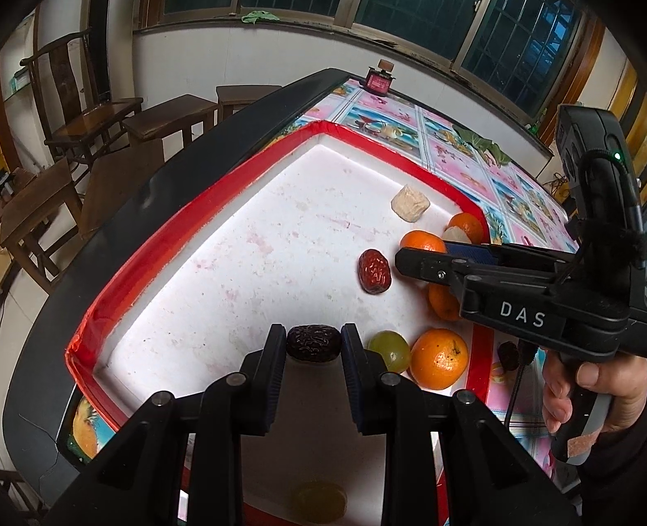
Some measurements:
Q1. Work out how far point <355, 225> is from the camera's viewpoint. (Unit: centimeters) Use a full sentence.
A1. From the lens, point <355, 225> is about 19.7 cm away.

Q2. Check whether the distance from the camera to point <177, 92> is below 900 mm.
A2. no

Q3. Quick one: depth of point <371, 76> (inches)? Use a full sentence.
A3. From the lens, point <371, 76> is about 17.7 in away.

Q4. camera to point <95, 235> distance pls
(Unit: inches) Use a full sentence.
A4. Relative to the camera, point <95, 235> sits at a depth of 5.1 in.

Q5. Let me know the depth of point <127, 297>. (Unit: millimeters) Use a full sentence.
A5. The camera is separated from point <127, 297> by 104 mm.

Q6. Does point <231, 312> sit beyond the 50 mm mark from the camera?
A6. yes

